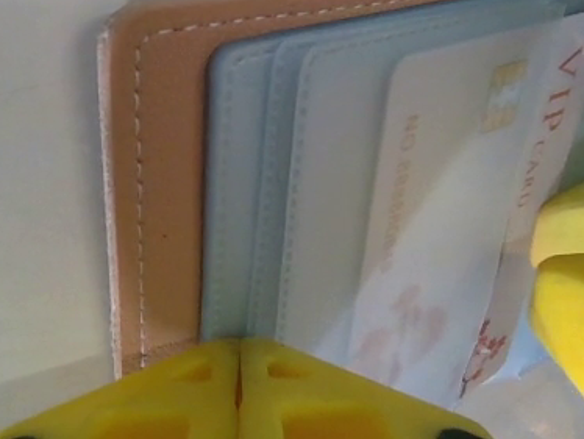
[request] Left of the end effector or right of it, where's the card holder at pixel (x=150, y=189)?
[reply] Left
